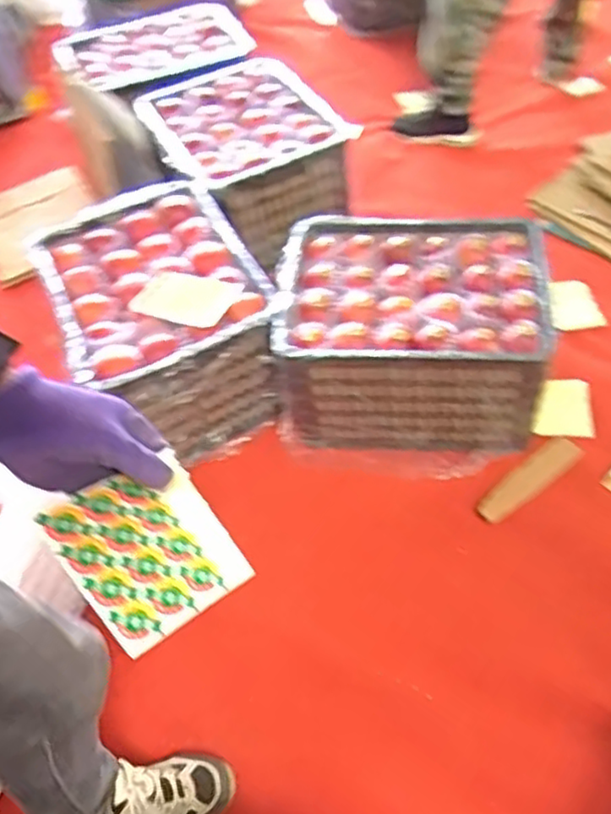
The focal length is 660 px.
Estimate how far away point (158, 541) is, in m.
0.468
